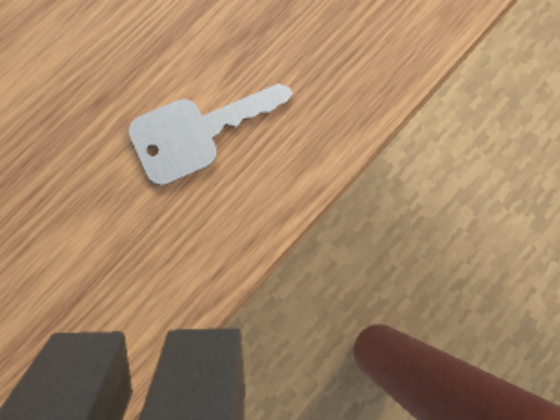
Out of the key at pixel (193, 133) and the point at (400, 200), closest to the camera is the key at pixel (193, 133).
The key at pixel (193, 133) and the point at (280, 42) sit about 4 cm from each other.
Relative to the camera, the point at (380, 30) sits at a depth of 24 cm.
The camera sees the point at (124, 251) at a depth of 23 cm.
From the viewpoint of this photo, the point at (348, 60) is 24 cm away.
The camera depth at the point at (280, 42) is 24 cm.
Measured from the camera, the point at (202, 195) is 23 cm away.
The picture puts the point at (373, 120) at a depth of 24 cm.
